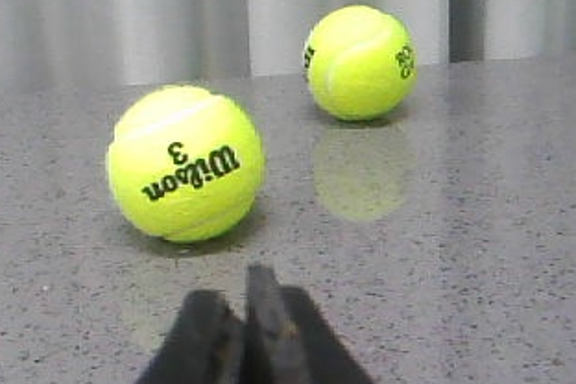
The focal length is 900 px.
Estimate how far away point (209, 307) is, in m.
0.114
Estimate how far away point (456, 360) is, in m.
0.299
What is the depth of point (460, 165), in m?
0.469
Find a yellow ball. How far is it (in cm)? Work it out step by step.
Location: (185, 159)
Edge pixels: (162, 236), (208, 90)
Apparent size = sqrt((208 - 162)**2 + (236 - 90)**2) = 153 px
Actual size ~ 6.6 cm
Distance from the camera = focal length * actual size / apparent size = 900 * 6.6 / 153 = 38.8 cm
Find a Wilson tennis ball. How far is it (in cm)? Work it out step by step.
Location: (357, 58)
Edge pixels: (346, 7), (373, 116)
Apparent size = sqrt((373 - 346)**2 + (116 - 7)**2) = 112 px
Actual size ~ 6.7 cm
Distance from the camera = focal length * actual size / apparent size = 900 * 6.7 / 112 = 53.8 cm
